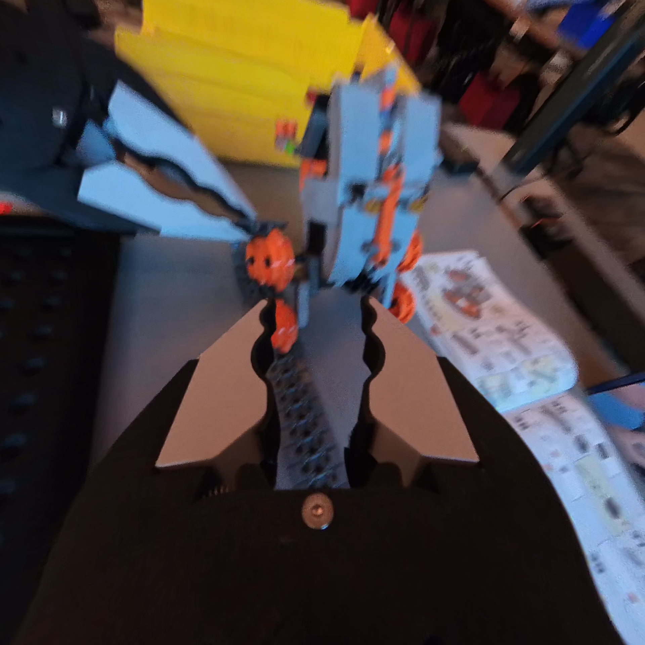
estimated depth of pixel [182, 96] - 257 mm
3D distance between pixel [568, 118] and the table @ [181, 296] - 603 mm
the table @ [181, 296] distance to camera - 226 mm
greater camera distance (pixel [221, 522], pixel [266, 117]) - pixel [266, 117]
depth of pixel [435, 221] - 363 mm
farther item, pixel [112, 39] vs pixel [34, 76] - pixel [112, 39]
